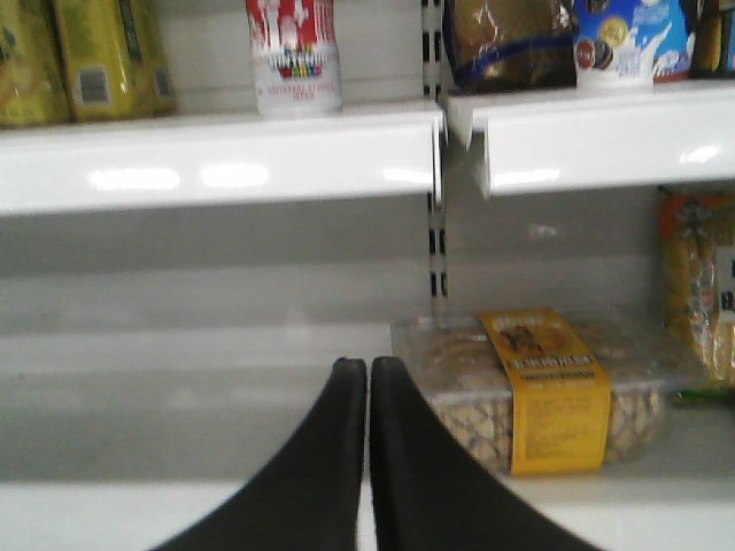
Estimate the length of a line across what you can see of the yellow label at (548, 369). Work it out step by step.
True size ≈ 14.9 cm
Edges: (536, 310), (569, 470)
Apparent size = √((569 - 536)² + (470 - 310)²) = 163 px
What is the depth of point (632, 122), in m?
0.22
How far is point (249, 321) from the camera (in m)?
0.68
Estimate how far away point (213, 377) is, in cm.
68.3
